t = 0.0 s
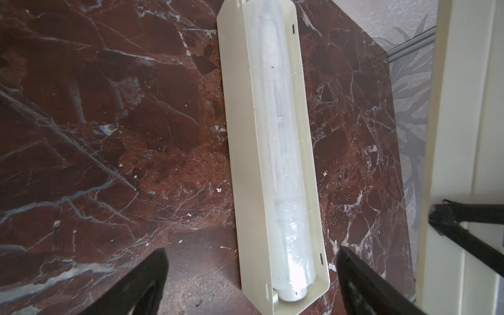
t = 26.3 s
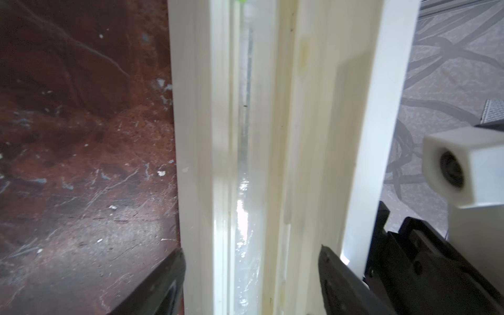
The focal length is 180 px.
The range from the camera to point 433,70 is 20.7 in.
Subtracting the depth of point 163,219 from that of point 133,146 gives -1.0 in.
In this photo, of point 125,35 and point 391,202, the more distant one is point 391,202.
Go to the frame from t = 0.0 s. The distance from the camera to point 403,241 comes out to 20.1 in.
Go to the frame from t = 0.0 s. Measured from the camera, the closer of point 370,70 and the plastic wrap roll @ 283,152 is the plastic wrap roll @ 283,152.
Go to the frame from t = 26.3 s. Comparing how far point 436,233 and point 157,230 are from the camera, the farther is point 157,230.
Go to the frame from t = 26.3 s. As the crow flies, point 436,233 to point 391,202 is 23.0 in.
